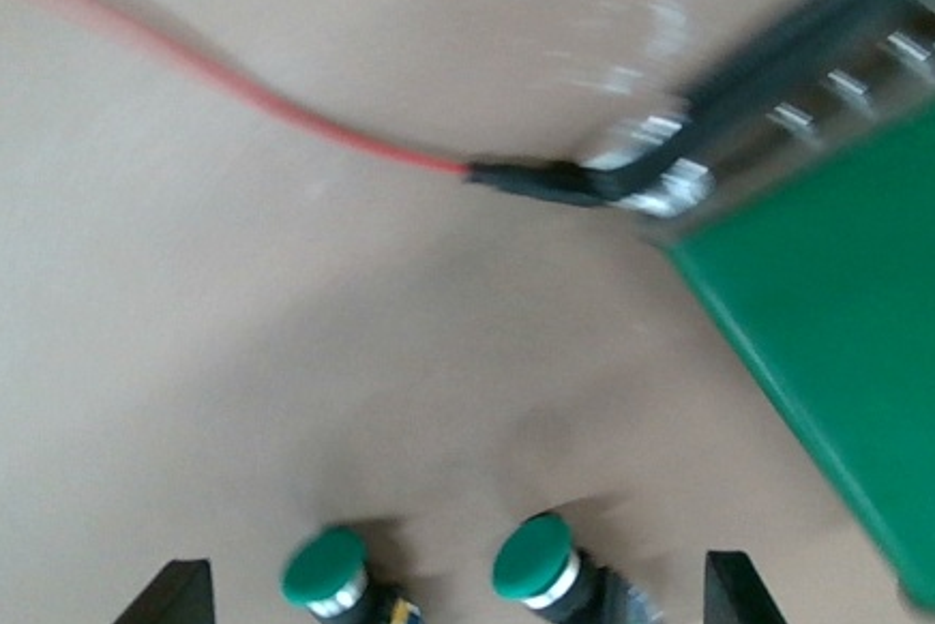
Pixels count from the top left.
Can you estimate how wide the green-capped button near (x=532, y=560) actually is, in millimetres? Around 38 millimetres.
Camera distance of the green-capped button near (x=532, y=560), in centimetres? Around 33.0 centimetres.
